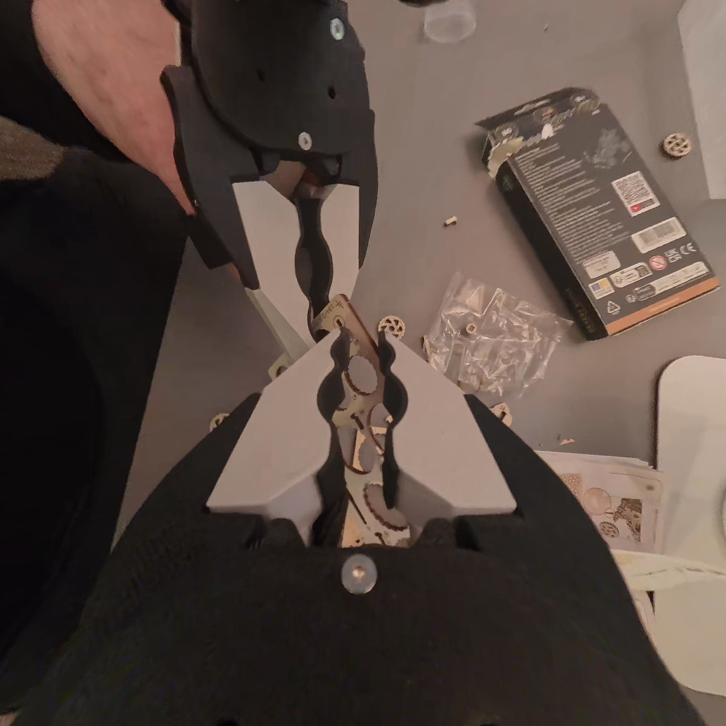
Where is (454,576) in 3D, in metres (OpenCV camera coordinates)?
(0.015, 0.034, 0.049)

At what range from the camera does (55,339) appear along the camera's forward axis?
0.773 feet

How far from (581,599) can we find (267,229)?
5.63 inches

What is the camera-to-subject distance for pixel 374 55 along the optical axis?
0.927ft

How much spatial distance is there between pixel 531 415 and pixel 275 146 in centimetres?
23.5

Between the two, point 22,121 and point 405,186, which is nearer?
point 22,121

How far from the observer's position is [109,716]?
3.6 cm

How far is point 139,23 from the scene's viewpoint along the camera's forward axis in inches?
4.55

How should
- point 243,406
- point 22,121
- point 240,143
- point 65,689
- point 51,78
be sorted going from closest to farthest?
point 65,689
point 243,406
point 240,143
point 51,78
point 22,121

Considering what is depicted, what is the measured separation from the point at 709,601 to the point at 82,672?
1.132 ft

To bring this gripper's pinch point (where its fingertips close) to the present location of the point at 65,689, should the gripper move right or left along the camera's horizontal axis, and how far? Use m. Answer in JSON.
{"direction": "left", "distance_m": 0.041}

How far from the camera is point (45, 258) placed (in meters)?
0.254

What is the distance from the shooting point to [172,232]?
0.266m

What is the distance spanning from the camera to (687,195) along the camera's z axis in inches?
10.05

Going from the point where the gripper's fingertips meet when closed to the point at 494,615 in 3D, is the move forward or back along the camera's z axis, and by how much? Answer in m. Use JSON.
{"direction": "back", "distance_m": 0.107}

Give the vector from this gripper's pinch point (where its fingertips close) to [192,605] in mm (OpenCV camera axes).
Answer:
(-26, 51, -107)

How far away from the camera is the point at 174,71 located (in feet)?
0.311

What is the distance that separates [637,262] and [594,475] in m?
0.156

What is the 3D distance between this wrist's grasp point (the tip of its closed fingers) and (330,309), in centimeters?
2.1

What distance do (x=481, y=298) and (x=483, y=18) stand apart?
0.275 m

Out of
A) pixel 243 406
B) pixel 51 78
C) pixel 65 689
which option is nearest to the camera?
pixel 65 689

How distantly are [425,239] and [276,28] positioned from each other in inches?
6.81

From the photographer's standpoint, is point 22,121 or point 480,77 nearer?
point 22,121

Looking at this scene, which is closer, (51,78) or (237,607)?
(237,607)

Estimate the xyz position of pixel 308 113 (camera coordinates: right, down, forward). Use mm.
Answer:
(-22, -98, 120)

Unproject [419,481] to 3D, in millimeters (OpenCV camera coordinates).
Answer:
(13, 27, 68)

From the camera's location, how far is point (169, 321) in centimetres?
25.0
